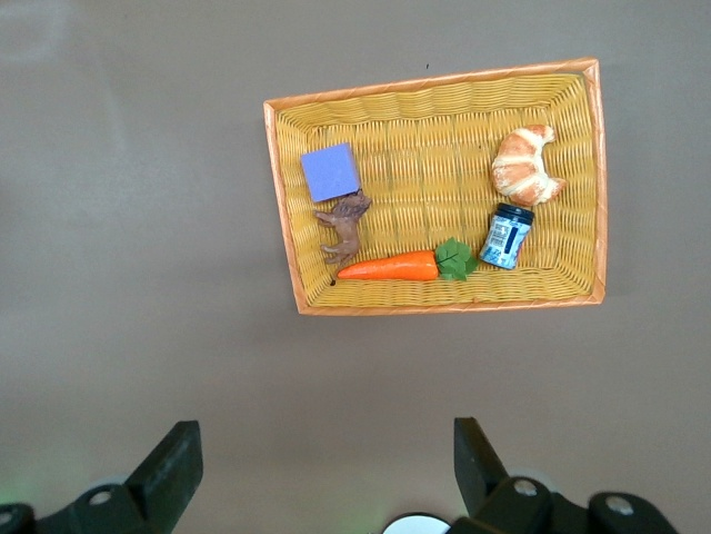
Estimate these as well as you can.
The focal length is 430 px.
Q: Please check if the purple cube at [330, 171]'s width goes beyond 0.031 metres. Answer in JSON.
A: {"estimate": true}
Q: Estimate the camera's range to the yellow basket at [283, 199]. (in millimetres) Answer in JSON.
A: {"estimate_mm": 553}
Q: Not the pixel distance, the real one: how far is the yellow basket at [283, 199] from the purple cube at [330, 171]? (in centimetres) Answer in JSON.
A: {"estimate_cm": 7.1}
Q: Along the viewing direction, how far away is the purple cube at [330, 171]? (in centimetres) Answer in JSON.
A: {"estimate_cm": 53.6}
